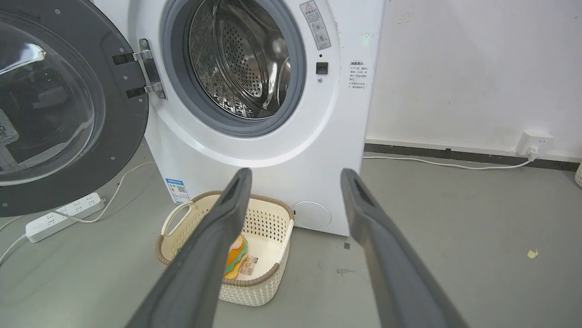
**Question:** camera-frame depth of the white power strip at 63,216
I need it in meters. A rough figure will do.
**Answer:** 0.77

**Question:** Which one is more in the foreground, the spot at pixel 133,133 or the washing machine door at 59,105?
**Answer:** washing machine door at 59,105

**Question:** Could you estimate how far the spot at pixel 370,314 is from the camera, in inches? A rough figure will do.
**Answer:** 20

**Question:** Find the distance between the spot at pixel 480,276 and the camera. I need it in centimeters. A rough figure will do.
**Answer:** 55

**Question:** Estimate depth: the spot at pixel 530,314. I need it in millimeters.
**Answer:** 466

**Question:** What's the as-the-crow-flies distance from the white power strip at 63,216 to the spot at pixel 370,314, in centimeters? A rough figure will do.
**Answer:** 104

